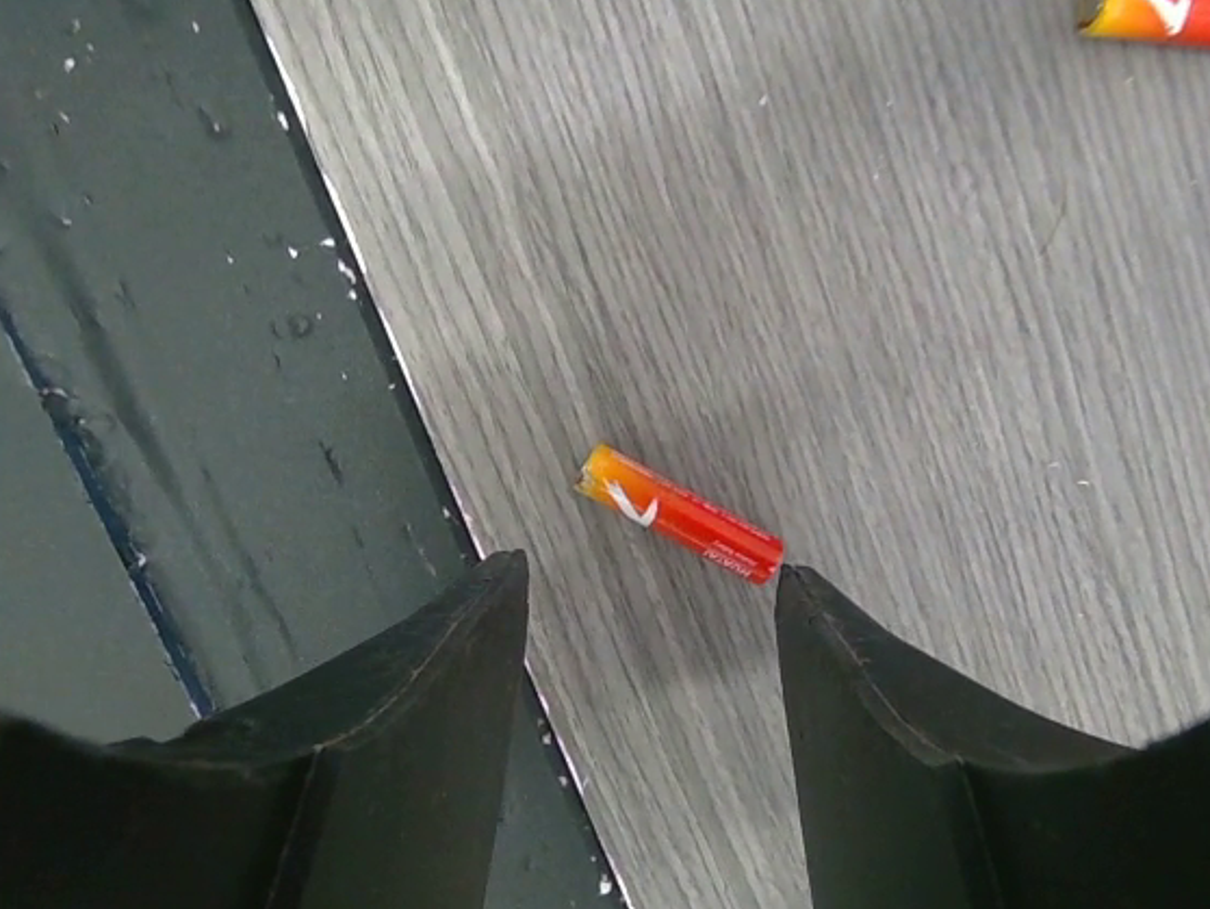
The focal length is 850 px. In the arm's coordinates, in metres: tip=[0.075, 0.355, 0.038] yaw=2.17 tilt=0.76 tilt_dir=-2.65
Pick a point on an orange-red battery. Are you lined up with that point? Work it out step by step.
Orange-red battery: at (1130, 9)
Spot straight below the gripper: (639, 549)
Offset right in the picture ~ 0.090 m
Offset up in the picture ~ 0.103 m
Picture right, in the arm's axes = (cos(yaw), sin(yaw)) = (cos(2.17), sin(2.17)) = (-0.564, 0.826)
Picture up, in the arm's axes = (-sin(yaw), cos(yaw)) = (-0.826, -0.564)
Move = offset right * picture right + offset up * picture up = 0.090 * (-0.564, 0.826) + 0.103 * (-0.826, -0.564) = (-0.136, 0.016) m
New position = tip + move = (0.075, 0.355) + (-0.136, 0.016) = (-0.061, 0.371) m
Distance to move = sqrt((-0.136)**2 + 0.016**2) = 0.137 m
Lined up (within 0.02 m)? 0.137 >= 0.02, so no
